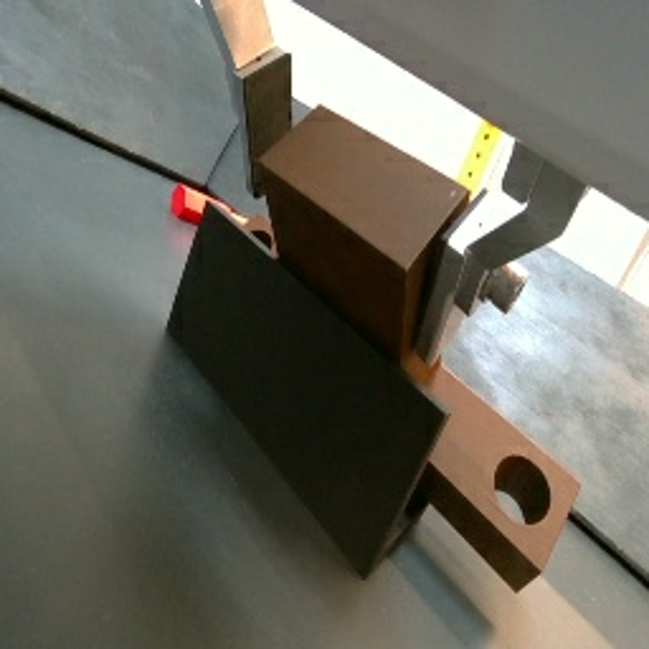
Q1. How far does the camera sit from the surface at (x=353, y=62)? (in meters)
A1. 0.664 m.

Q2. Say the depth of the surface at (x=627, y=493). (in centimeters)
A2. 29.3 cm.

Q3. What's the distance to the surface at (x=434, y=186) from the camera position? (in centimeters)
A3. 11.4 cm.

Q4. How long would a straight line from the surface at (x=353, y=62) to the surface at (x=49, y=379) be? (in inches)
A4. 26.1 in.

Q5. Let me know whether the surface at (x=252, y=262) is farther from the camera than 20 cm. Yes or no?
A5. No.

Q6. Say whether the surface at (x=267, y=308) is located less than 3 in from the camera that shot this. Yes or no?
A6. No.

